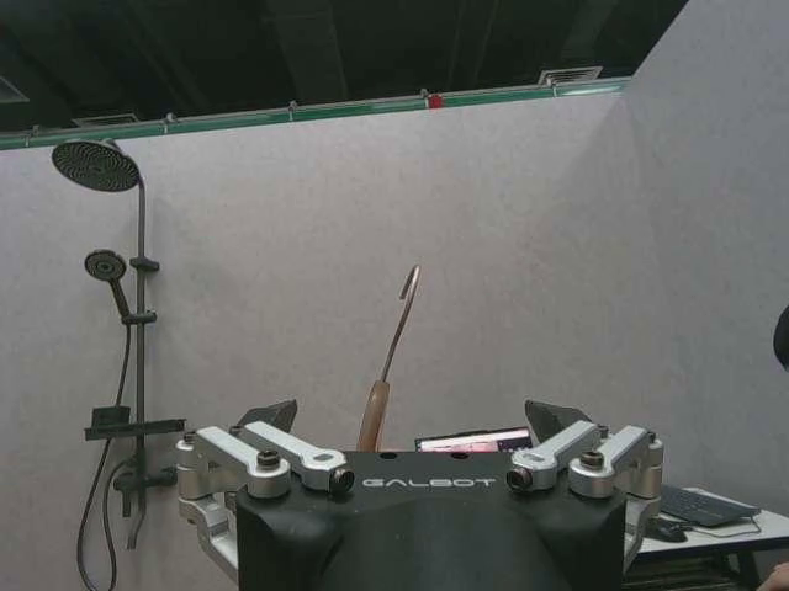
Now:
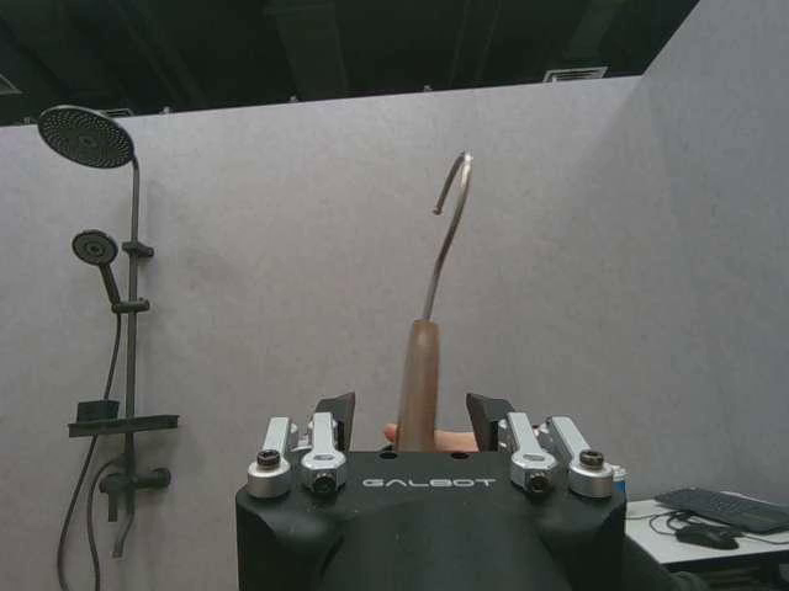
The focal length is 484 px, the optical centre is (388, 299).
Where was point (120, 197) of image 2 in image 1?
[127, 215]
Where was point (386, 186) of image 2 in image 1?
[377, 201]
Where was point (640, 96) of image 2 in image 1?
[620, 112]
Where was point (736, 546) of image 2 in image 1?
[685, 539]
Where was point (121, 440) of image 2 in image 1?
[132, 442]
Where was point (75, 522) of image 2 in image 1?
[92, 518]
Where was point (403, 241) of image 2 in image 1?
[393, 254]
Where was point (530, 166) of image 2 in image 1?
[514, 181]
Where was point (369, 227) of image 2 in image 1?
[360, 241]
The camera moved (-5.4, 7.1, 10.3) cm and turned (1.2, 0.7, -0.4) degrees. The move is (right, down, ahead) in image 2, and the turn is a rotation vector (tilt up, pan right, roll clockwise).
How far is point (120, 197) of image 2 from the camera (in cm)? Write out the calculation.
In image 1: (127, 215)
Lens distortion: small
Corrected for the turn = (127, 215) rotated by (-1.2, -0.7, 0.4) degrees = (121, 223)
Disparity in y = 223 - 197 = 26 px
Pixels from centre = 223 - 299 = -76 px
Depth = (focal length * move down - pixels from centre * move ahead) / disparity = (484 * 7.1 - (-76) * 10.3) / 26 = (3436.4 - (-782.8)) / 26 = 4219.2 / 26 = 162.3 cm
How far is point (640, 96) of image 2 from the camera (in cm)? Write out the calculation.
In image 1: (620, 112)
Lens distortion: small
Corrected for the turn = (620, 112) rotated by (-1.2, -0.7, 0.4) degrees = (612, 126)
Disparity in y = 126 - 96 = 30 px
Pixels from centre = 126 - 299 = -173 px
Depth = (focal length * move down - pixels from centre * move ahead) / disparity = (484 * 7.1 - (-173) * 10.3) / 30 = (3436.4 - (-1781.9)) / 30 = 5218.3 / 30 = 173.9 cm
